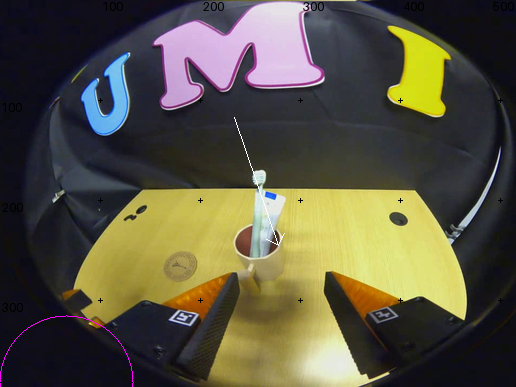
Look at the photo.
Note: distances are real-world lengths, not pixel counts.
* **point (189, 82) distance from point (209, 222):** 39.4 cm
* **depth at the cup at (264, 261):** 23.2 cm
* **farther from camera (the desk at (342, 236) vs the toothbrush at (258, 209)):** the desk
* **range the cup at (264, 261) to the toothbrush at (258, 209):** 9.1 cm
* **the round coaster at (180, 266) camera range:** 32.9 cm
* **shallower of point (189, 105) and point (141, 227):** point (189, 105)
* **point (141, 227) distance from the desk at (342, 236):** 58.7 cm
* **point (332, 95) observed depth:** 26.9 cm
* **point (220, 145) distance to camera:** 41.5 cm
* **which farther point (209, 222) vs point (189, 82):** point (209, 222)
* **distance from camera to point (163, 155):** 46.9 cm
